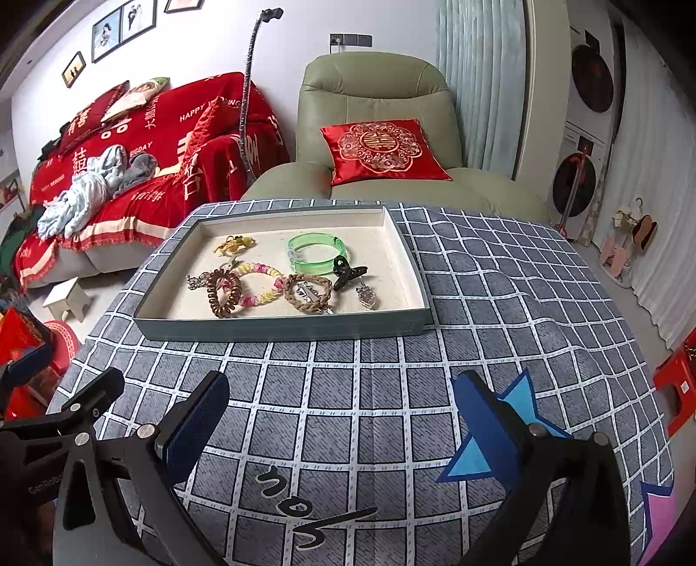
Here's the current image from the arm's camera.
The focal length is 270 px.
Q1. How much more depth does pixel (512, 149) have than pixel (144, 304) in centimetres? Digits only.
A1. 62.3

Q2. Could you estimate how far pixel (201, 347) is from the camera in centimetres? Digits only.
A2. 23.1

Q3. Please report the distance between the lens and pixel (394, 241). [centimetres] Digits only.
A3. 32.8

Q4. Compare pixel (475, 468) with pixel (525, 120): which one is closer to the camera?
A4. pixel (475, 468)

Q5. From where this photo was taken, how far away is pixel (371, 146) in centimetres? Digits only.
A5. 83.1

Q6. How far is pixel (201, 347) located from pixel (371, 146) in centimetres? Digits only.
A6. 86.8

